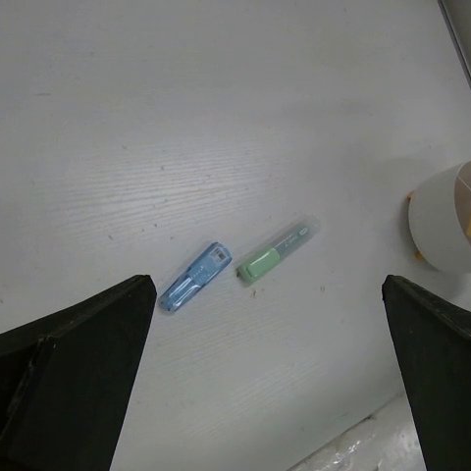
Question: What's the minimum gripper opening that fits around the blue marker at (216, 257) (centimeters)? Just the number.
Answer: 2.4

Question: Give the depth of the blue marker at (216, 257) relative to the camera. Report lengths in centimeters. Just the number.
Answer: 38.9

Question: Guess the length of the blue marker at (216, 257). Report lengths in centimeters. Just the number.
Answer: 8.4

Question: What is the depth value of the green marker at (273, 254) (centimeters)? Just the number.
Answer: 42.1

